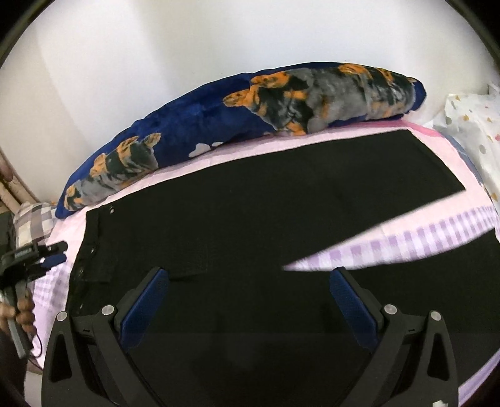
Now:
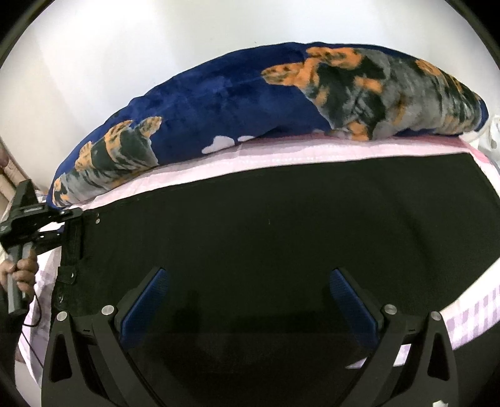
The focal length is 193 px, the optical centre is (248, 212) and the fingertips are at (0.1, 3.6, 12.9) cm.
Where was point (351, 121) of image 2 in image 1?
[287, 122]
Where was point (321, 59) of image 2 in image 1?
[260, 84]
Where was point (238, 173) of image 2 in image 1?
[213, 167]
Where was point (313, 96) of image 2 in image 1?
[256, 110]
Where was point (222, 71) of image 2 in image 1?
[199, 100]
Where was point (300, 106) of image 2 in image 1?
[249, 118]
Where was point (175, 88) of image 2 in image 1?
[168, 113]
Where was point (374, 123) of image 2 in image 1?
[306, 120]
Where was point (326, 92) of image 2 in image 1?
[265, 106]
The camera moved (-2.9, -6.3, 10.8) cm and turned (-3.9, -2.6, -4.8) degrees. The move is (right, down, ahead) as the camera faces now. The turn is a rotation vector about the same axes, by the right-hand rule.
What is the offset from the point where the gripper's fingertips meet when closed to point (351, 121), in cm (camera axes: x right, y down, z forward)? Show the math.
Same point in image 1: (287, 122)
Lens distortion: too large to triangulate
Depth ≈ 19.7 cm
Right of the camera ≈ 12.9 cm
Down from the camera ≈ -11.3 cm
Offset = (right, down, depth) − fingertips = (12.9, -11.3, 19.7) − (0.1, 3.6, 12.9) = (12.8, -14.9, 6.8) cm
Between the fingers? no
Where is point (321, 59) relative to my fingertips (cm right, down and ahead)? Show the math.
Same point in image 1: (260, 84)
Lens distortion: too large to triangulate
Depth ≈ 15.0 cm
Right of the camera ≈ 8.0 cm
Down from the camera ≈ -16.7 cm
Offset = (right, down, depth) − fingertips = (8.0, -16.7, 15.0) − (0.1, 3.6, 12.9) = (7.9, -20.3, 2.1) cm
Between the fingers? no
